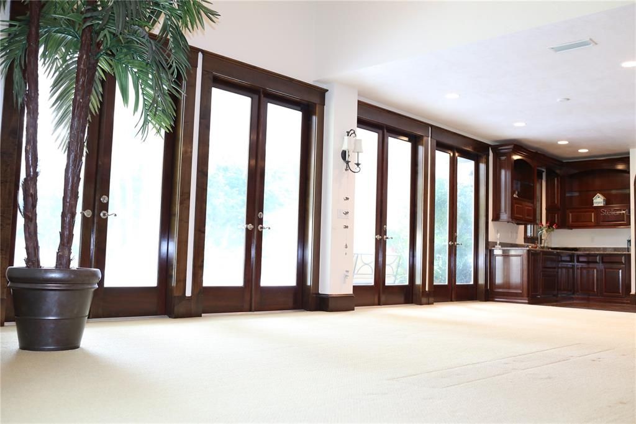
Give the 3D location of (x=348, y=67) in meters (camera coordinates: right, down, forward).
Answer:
(0.33, -1.54, 5.99)

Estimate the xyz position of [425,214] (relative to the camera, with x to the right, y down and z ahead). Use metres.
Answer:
(1.46, 0.03, 7.64)

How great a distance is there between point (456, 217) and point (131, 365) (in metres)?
6.24

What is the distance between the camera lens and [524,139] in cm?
884

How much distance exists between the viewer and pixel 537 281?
859 centimetres

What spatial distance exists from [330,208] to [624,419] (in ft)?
14.1

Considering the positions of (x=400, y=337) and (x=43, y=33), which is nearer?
(x=43, y=33)

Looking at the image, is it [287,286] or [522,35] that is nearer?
[522,35]

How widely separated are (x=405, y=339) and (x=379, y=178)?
3.32 meters

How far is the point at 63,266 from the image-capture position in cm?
321

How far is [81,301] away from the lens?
321 centimetres

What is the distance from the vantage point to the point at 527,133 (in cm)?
841

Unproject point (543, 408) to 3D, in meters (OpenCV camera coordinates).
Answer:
(0.91, 0.79, 2.27)

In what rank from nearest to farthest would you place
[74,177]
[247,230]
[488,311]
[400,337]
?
[74,177]
[400,337]
[247,230]
[488,311]

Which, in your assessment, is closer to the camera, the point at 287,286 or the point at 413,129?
the point at 287,286

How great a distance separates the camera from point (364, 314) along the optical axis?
596 centimetres

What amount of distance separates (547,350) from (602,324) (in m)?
2.25

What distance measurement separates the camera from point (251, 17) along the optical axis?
18.7 ft

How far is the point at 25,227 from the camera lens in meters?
3.14

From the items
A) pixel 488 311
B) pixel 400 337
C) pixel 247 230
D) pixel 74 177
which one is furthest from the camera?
pixel 488 311

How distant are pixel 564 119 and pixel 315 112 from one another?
11.6 ft

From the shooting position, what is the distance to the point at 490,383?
2.71 m

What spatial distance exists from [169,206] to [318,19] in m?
2.84
